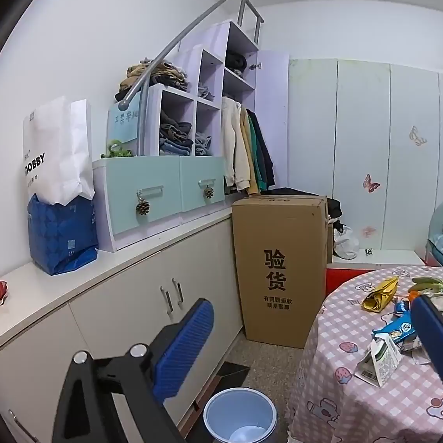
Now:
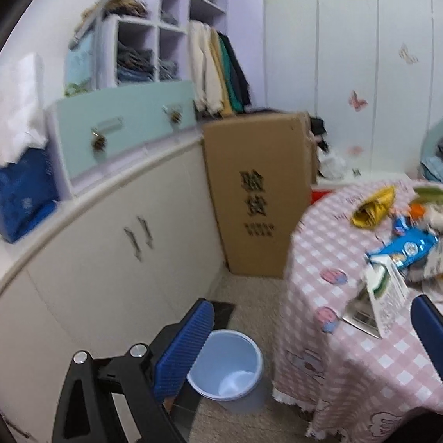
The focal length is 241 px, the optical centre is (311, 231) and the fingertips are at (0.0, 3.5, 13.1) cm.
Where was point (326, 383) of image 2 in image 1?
[339, 422]
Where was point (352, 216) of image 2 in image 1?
[363, 302]
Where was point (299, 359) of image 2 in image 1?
[318, 408]
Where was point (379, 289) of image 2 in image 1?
[379, 355]
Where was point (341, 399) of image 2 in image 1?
[350, 435]
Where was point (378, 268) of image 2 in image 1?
[379, 341]
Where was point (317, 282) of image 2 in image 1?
[336, 351]
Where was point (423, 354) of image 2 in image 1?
[409, 398]
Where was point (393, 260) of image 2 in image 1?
[391, 336]
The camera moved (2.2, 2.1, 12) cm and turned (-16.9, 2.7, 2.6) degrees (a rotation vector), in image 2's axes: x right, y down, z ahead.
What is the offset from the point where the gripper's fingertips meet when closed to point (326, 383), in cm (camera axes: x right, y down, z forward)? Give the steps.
In image 1: (339, 422)
Lens distortion: too large to triangulate
Estimated depth ≈ 22.9 cm
Right of the camera ≈ 1.7 cm
Down from the camera ≈ 16.9 cm
From the fingertips = (right, down, depth) - fingertips = (1.7, 16.9, 22.9) - (0.0, 3.5, 13.1) = (1.7, 13.4, 9.8) cm
Would closing now pinch that exact spot? no
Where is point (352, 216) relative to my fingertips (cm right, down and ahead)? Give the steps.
In image 1: (363, 302)
Lens distortion: too large to triangulate
Estimated depth ≈ 38.2 cm
Right of the camera = (x - centre x) * depth / focal length = (352 - 311) * 38.2 / 241 = 6.5 cm
Down from the camera = (y - centre y) * depth / focal length = (216 - 231) * 38.2 / 241 = -2.4 cm
From the fingertips = (right, down, depth) - fingertips = (6.5, -2.4, 38.2) - (0.0, 3.5, 13.1) = (6.5, -5.9, 25.1) cm
Would closing now pinch that exact spot? no
